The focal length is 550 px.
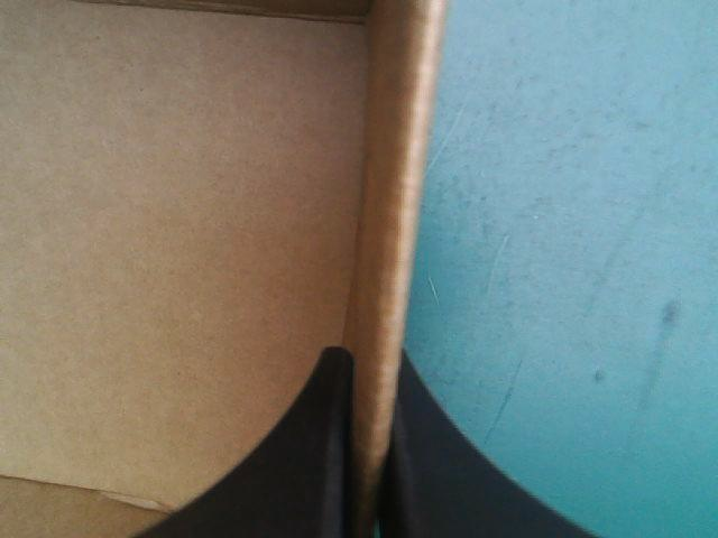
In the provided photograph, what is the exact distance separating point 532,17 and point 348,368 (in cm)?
18.1

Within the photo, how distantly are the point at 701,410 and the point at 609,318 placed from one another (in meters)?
0.054

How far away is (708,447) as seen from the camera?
23.4cm

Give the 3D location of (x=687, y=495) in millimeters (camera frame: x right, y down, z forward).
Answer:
(139, 107, 236)

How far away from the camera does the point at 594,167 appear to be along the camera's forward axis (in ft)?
0.749

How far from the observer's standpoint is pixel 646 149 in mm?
227

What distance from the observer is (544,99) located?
0.747ft

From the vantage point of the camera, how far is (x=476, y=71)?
0.751 feet

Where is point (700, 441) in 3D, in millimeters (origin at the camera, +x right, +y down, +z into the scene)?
(144, 83, 234)

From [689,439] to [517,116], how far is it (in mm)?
154

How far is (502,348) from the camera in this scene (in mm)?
236

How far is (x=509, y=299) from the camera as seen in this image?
234mm

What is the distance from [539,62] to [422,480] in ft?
0.649

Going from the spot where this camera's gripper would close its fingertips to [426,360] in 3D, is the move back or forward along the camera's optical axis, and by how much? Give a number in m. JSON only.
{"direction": "forward", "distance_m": 0.116}

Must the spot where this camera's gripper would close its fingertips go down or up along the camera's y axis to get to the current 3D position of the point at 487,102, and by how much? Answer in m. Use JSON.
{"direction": "up", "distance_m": 0.090}

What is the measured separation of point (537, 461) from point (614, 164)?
0.424ft

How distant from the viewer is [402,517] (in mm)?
63

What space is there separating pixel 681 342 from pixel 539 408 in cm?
6.4

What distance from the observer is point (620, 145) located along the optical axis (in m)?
0.227

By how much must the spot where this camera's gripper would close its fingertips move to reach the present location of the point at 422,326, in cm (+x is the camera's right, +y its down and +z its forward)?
(2.7, 0.4, 11.5)

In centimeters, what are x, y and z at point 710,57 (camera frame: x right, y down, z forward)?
(14.1, -7.4, 22.3)

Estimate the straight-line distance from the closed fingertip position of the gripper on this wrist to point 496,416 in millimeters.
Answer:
137
